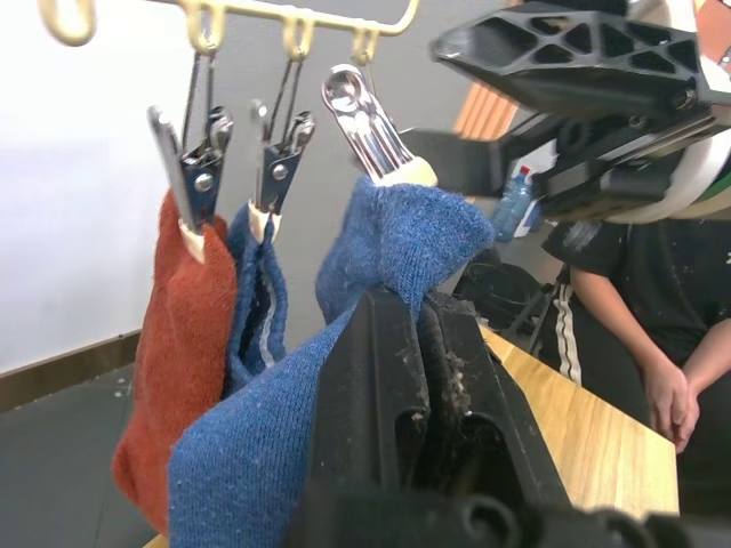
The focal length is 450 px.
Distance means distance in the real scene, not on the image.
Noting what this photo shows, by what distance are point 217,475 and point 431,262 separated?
59mm

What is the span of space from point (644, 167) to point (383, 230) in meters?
0.11

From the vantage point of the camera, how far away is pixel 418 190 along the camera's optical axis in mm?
104

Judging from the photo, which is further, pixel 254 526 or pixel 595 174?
pixel 595 174

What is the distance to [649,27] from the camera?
108 millimetres

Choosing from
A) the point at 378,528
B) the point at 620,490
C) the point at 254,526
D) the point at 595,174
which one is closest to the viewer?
the point at 378,528

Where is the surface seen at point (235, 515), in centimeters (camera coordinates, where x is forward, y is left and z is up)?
(8.5, 2.4, -4.6)

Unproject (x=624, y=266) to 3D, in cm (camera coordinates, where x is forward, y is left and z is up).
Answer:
(90.0, -52.6, 1.4)

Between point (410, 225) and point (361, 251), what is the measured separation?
0.058 feet

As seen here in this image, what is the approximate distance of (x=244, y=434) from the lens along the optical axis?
89 millimetres

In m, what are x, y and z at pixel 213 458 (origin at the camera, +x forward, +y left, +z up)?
(0.087, 0.029, -0.036)

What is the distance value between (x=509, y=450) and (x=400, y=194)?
0.06 m

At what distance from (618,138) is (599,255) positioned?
33.91 inches

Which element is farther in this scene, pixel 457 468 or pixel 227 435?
pixel 227 435

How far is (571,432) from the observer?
0.46 m

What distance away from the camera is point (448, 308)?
0.282ft

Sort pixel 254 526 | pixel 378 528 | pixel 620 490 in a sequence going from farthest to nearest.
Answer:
pixel 620 490 > pixel 254 526 > pixel 378 528

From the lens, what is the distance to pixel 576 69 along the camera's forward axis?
10.0cm

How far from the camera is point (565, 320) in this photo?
0.93 m

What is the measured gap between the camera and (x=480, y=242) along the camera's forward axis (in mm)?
105

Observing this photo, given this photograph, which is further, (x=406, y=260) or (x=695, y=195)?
(x=695, y=195)

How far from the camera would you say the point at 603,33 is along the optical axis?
0.341 ft
